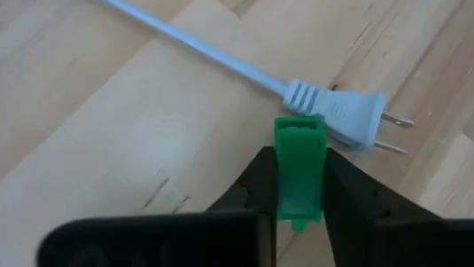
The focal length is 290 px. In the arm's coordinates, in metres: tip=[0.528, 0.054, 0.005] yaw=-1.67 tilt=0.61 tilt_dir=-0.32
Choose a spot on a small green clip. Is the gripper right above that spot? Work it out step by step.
Small green clip: at (300, 147)
Spot straight below the gripper: (304, 160)
Offset right in the image ≈ -0.005 m
Offset up in the image ≈ 0.003 m
Image right, in the arm's axes = (cos(yaw), sin(yaw)) = (cos(-1.67), sin(-1.67)) = (-0.099, -0.995)
Image up, in the arm's axes = (-sin(yaw), cos(yaw)) = (0.995, -0.099)
Move = offset right × image right + offset up × image up = -0.005 × (-0.099, -0.995) + 0.003 × (0.995, -0.099) = (0.003, 0.005) m
Target = tip + move = (0.528, 0.054) + (0.003, 0.005) = (0.531, 0.059) m
Distance to move = √(0.003² + 0.005²) = 0.006 m
Lined up (within 0.02 m)? 0.006 < 0.02, so yes
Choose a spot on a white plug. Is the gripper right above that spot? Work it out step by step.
White plug: at (350, 111)
Spot straight below the gripper: (304, 160)
Offset right in the image ≈ 0.017 m
Offset up in the image ≈ 0.019 m
Image right, in the arm's axes = (cos(yaw), sin(yaw)) = (cos(-1.67), sin(-1.67)) = (-0.099, -0.995)
Image up, in the arm's axes = (-sin(yaw), cos(yaw)) = (0.995, -0.099)
Move = offset right × image right + offset up × image up = 0.017 × (-0.099, -0.995) + 0.019 × (0.995, -0.099) = (0.017, -0.019) m
Target = tip + move = (0.528, 0.054) + (0.017, -0.019) = (0.545, 0.035) m
Distance to move = √(0.017² + (-0.019)²) = 0.025 m
Lined up (within 0.02 m)? 0.025 ≥ 0.02, so no
